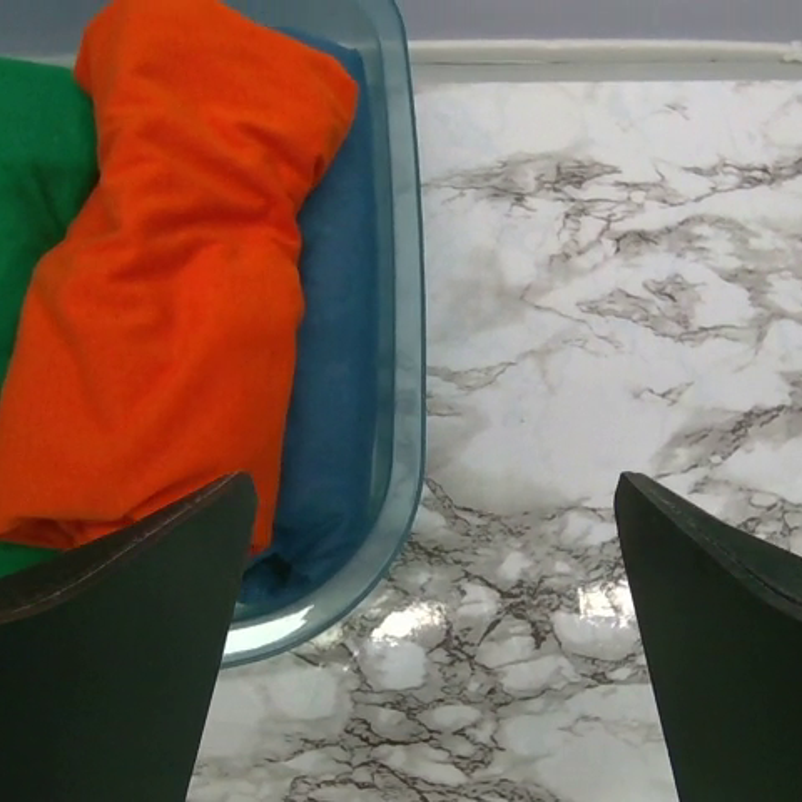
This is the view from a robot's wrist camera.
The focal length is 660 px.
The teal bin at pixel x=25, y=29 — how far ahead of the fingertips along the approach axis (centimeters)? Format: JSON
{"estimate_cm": 30.7}
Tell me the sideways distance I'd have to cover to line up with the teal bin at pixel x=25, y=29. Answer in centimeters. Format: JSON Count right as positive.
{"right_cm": -23.1}
